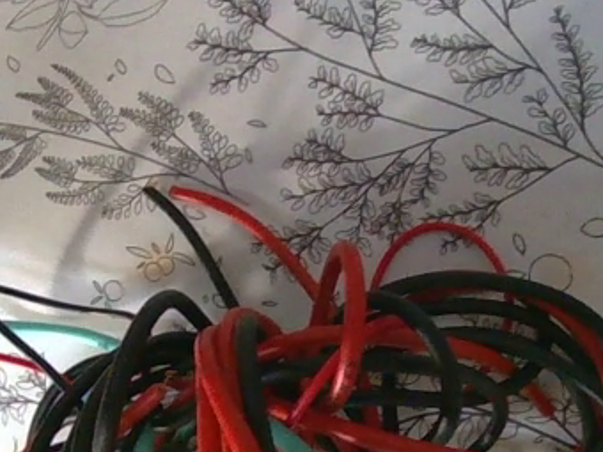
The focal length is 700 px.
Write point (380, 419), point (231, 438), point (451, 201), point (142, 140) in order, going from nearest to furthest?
point (231, 438) → point (380, 419) → point (451, 201) → point (142, 140)

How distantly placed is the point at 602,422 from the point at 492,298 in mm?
33

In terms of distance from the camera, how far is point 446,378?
0.119 m

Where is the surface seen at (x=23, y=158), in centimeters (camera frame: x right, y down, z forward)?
(-7.7, -1.9, 19.2)

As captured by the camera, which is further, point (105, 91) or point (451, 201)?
point (105, 91)

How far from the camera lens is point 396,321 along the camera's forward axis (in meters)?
0.127

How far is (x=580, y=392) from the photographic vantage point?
5.39 inches

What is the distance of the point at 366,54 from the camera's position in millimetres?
167

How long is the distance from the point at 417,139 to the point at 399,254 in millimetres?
27

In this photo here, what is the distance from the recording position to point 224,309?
17.2cm

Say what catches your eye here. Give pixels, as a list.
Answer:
- cables [305, 387]

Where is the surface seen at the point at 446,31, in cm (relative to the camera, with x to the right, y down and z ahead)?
(3.3, -4.4, 16.2)

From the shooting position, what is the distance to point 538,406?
148 mm

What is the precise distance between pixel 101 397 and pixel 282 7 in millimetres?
103

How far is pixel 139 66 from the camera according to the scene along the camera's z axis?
18.4cm

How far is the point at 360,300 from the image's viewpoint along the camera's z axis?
0.365 feet

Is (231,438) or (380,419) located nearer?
(231,438)

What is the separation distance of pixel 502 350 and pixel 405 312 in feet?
0.086
